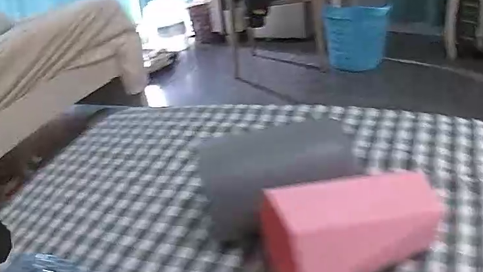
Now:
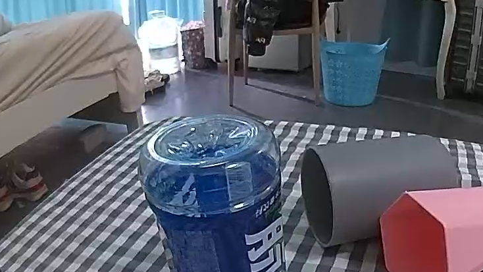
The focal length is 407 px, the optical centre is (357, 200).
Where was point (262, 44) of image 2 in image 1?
[260, 16]
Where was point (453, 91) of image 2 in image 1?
[463, 50]
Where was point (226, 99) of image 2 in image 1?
[232, 72]
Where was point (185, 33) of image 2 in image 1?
[192, 9]
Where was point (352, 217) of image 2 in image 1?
[229, 214]
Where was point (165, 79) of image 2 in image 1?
[173, 56]
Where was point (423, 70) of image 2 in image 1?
[433, 29]
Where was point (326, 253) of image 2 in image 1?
[222, 249]
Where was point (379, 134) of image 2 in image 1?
[320, 111]
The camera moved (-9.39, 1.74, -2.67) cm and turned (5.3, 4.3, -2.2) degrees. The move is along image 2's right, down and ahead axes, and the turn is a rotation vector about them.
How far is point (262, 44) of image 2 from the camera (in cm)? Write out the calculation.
In image 1: (260, 16)
Lens distortion: too large to triangulate
Depth by eye ≈ 169.1 cm
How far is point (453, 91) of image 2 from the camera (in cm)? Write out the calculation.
In image 1: (463, 50)
Lens distortion: too large to triangulate
Depth by eye ≈ 233.0 cm
